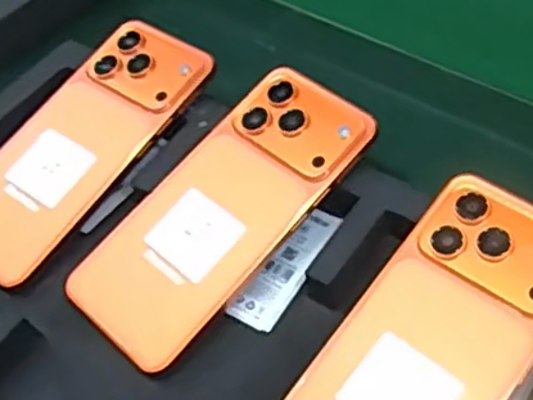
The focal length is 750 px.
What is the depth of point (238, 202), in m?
0.377
